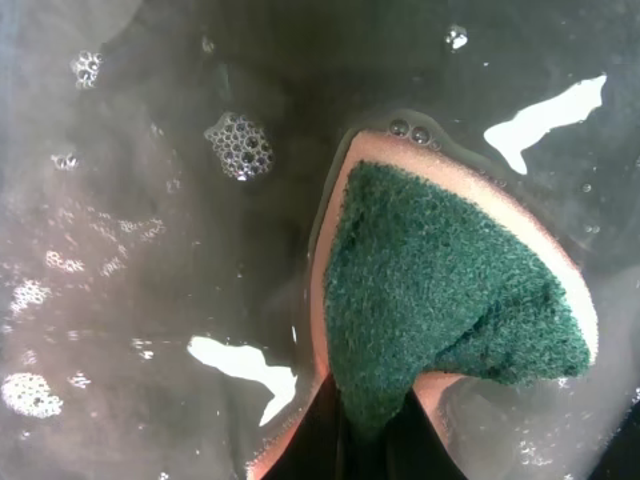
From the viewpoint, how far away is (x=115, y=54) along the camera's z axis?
88mm

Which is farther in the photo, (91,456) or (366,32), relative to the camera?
(91,456)

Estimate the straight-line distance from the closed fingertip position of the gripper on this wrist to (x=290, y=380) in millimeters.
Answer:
18

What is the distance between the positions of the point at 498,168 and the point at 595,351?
0.049m

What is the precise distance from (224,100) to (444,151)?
0.044 meters

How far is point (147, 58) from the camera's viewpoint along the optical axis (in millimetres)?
87

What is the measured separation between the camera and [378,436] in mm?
72

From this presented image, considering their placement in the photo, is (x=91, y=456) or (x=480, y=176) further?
(x=91, y=456)

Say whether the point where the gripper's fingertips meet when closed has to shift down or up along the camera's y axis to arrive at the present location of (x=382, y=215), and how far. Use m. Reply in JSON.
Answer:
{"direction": "up", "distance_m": 0.039}

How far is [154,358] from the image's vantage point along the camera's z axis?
10.6 cm

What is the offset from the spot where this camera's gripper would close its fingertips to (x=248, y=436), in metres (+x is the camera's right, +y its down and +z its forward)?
(-0.026, 0.015, 0.015)

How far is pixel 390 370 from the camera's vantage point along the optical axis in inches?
3.14

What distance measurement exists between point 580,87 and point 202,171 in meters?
0.077

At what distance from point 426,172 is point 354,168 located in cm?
1.4

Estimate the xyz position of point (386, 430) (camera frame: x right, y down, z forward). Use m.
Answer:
(0.011, 0.031, 0.070)

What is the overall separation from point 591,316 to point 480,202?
1.52 inches

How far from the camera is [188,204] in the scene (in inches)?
3.71

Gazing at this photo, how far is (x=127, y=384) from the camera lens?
4.27 inches

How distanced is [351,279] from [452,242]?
0.068 ft

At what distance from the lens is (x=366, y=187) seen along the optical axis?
8.3 cm

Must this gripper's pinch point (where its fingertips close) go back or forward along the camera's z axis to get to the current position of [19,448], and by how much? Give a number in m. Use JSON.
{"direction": "forward", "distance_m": 0.022}

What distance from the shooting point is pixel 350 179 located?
0.085 metres

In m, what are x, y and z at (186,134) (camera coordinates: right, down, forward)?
(-0.027, -0.021, 0.090)

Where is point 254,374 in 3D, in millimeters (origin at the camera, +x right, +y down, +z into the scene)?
(-15, 32, 104)
